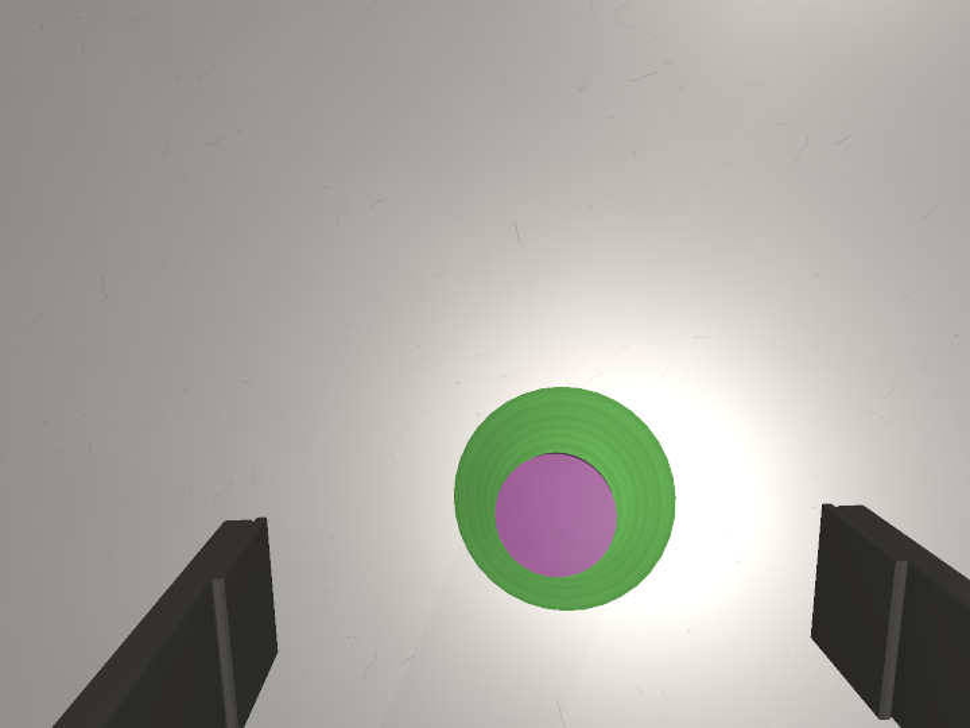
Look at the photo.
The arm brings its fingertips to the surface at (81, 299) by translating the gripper 22.1 cm to the left, 1.1 cm up and 28.6 cm forward.
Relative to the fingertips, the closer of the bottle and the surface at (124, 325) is the bottle.
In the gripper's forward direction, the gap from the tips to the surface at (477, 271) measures 25.3 cm.
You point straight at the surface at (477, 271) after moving 0.7 cm to the left and 2.8 cm up.
